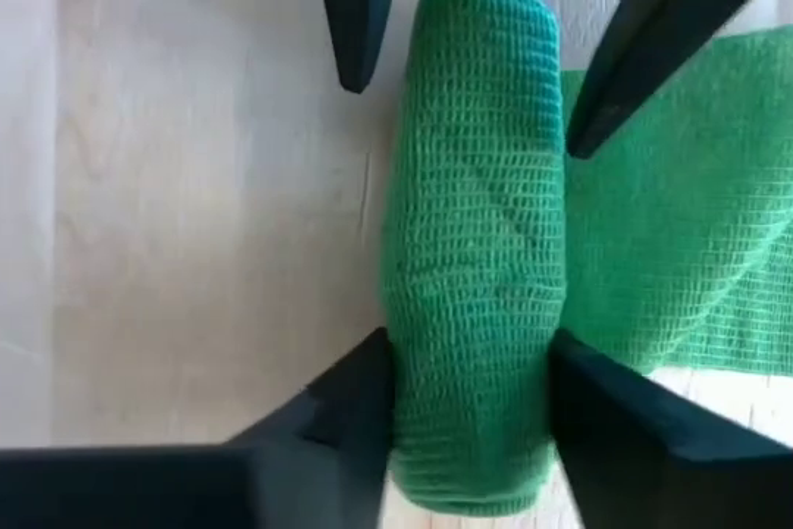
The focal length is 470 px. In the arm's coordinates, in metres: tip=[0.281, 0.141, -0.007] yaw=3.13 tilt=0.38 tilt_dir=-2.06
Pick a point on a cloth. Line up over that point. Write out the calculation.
Cloth: at (717, 219)
Where the gripper would land: (472, 346)
Error right in the image ≈ 0.057 m
Error up in the image ≈ 0.030 m
Image right, in the arm's axes = (cos(yaw), sin(yaw)) = (cos(3.13), sin(3.13)) = (-1.000, 0.012)
Image up, in the arm's axes = (-sin(yaw), cos(yaw)) = (-0.012, -1.000)
Move = error right × image right + error up × image up = 0.057 × (-1.000, 0.012) + 0.030 × (-0.012, -1.000) = (-0.057, -0.029) m
New position = tip + move = (0.281, 0.141) + (-0.057, -0.029) = (0.224, 0.112) m
Distance to move = √((-0.057)² + (-0.029)²) = 0.064 m
Lined up before the move (within 0.02 m)? 0.064 ≥ 0.02, so no
